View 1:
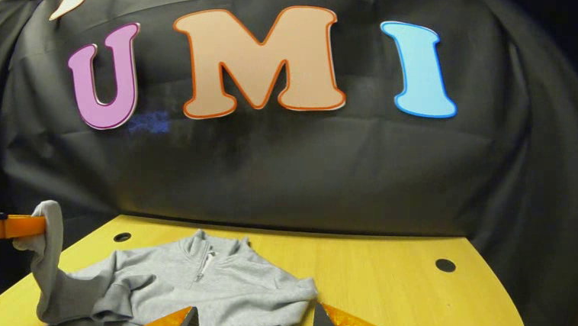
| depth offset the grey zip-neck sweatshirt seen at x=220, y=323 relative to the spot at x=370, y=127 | -275 millimetres |
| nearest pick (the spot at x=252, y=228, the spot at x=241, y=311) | the spot at x=241, y=311 |
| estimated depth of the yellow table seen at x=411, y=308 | 335 millimetres |
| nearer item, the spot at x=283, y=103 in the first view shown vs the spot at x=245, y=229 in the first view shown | the spot at x=283, y=103 in the first view shown |
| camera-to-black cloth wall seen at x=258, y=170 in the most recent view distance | 584 millimetres |
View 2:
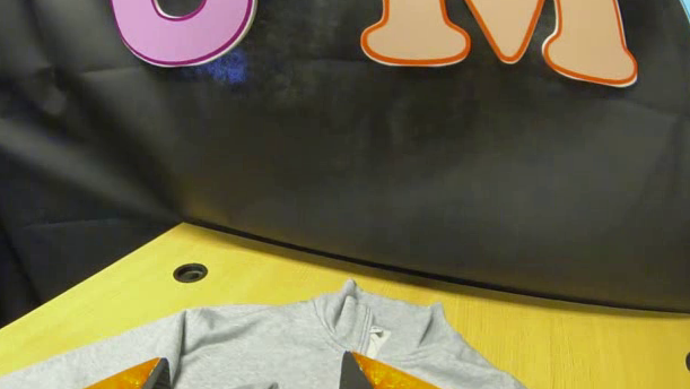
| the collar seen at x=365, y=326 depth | 417 millimetres |
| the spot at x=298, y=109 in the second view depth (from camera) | 456 millimetres |
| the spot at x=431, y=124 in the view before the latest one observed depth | 525 millimetres |
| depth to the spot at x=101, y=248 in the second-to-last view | 496 millimetres |
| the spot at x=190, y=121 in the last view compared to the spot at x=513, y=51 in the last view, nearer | the spot at x=513, y=51 in the last view |
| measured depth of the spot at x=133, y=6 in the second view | 403 millimetres |
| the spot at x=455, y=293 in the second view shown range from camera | 500 millimetres |
